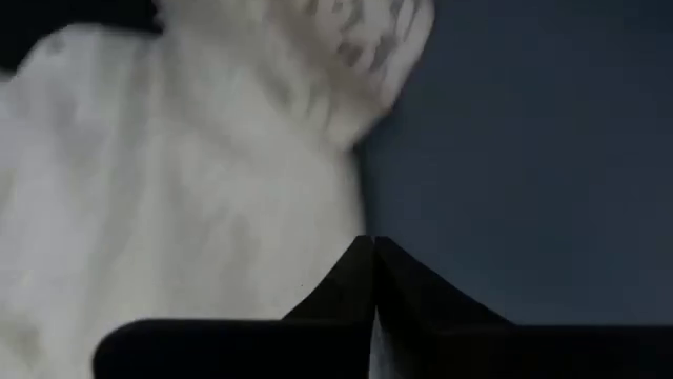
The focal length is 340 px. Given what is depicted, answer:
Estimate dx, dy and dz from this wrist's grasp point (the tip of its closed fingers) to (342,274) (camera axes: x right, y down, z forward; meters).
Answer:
(-0.010, 0.000, -0.032)

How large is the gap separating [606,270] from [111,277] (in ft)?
1.049

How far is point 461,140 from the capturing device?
0.172m

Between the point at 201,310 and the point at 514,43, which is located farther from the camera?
the point at 201,310

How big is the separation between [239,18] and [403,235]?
0.568 feet

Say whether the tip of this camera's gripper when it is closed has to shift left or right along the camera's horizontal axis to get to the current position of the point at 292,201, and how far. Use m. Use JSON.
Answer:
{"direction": "left", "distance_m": 0.038}

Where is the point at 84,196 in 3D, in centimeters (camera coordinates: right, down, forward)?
(-20.8, 0.4, 27.7)

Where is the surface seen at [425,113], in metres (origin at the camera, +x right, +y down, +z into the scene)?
(0.046, -0.041, 0.179)

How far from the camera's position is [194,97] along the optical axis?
0.787ft

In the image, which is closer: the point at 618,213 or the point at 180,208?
the point at 618,213

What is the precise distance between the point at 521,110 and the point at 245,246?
0.174 m

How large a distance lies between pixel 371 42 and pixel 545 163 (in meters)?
0.108

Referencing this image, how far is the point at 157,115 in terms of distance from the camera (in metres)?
0.252

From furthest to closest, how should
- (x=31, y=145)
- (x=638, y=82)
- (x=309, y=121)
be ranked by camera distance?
1. (x=31, y=145)
2. (x=309, y=121)
3. (x=638, y=82)

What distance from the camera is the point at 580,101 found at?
15.2cm

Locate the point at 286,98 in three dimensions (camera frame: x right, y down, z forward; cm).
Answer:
(-3.1, -5.6, 20.7)

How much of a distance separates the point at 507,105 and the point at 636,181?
6.2 centimetres

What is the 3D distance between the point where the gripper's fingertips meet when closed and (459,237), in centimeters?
8.0

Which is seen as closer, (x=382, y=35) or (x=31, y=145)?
(x=382, y=35)

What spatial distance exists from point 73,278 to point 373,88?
0.284m

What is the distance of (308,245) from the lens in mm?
204

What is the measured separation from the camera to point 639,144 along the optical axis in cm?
14.4

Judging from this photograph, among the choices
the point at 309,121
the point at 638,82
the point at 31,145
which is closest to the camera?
the point at 638,82

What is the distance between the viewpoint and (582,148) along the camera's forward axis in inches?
5.99

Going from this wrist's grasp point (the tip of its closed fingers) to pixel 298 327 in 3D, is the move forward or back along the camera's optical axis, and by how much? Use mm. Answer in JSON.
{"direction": "back", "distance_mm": 74}

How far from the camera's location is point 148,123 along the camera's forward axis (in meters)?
0.256

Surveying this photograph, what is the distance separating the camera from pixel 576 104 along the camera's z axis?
0.153m
